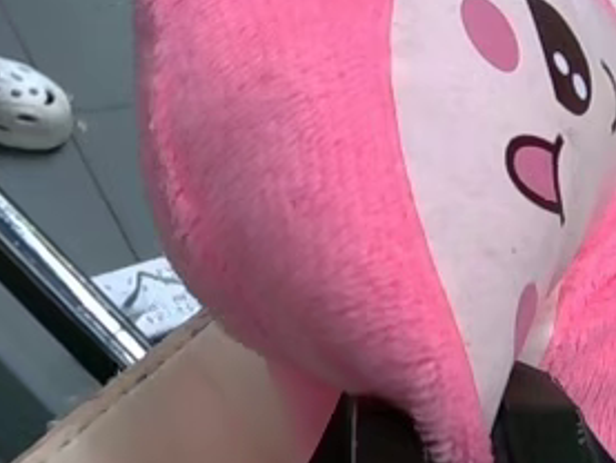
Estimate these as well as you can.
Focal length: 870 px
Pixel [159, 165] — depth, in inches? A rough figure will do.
3 inches

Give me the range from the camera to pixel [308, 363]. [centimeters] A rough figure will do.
8 centimeters

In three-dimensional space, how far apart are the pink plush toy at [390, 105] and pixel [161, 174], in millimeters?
24 millimeters

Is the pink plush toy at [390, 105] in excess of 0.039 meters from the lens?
yes

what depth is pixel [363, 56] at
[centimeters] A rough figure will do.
8 centimeters

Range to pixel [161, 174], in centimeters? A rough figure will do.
9 centimeters

